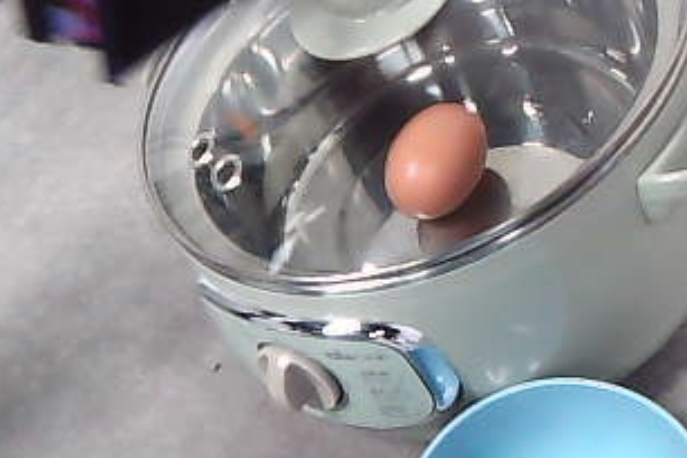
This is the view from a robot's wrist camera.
1. If the camera photo were rotated 180 degrees, which side of the egg located at (437, 153) would the lid appear on: left or right?
Left
2. To push the lid toward the egg located at (437, 153), which side of the lid does my hand go on, left or right, from the camera's view?
Right
3. If this photo were flipped upside down, would the lid appear below the egg located at (437, 153)?
Yes
